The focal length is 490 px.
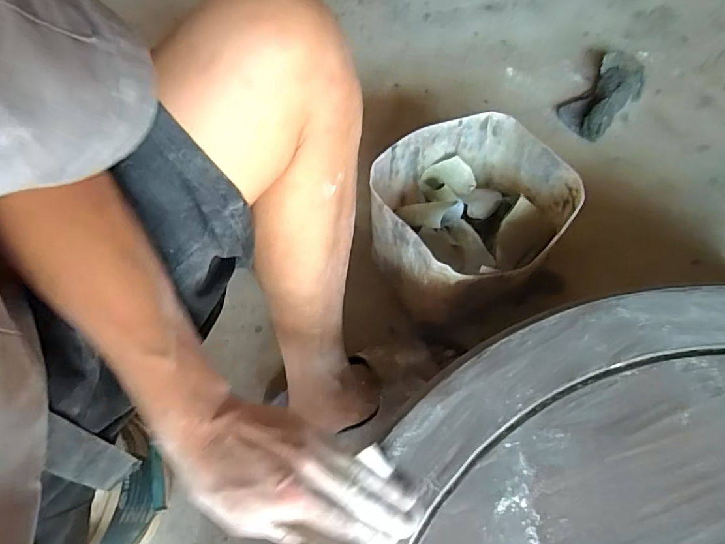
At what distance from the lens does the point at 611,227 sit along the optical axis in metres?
0.722

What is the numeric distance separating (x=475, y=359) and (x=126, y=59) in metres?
0.336

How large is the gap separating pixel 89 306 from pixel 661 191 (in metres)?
0.778

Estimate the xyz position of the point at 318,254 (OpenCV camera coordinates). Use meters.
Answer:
(-0.040, -0.016, 0.444)

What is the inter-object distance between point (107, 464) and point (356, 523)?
0.638ft

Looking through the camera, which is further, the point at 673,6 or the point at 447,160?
the point at 673,6

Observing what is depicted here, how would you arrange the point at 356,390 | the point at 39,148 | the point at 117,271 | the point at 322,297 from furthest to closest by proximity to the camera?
the point at 356,390
the point at 322,297
the point at 117,271
the point at 39,148

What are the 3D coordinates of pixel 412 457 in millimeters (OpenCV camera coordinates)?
(40, 149, 395)

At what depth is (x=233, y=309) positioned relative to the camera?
714mm

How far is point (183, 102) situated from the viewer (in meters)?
0.331

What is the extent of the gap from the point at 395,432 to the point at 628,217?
20.95 inches

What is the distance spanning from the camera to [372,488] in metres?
0.366

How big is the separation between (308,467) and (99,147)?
0.238 meters

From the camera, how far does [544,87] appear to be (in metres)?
0.859

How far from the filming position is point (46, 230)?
0.895 ft

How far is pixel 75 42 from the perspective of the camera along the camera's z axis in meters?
0.205

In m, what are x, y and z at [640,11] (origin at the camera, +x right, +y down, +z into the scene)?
(0.508, -0.477, 0.898)

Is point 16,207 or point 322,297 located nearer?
point 16,207

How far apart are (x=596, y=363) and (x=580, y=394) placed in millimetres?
32

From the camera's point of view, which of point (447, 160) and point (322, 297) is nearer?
point (322, 297)

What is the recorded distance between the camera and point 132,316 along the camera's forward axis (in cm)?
30.0

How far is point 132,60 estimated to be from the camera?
23.3 centimetres

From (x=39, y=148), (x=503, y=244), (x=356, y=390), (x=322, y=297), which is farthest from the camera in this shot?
(x=503, y=244)
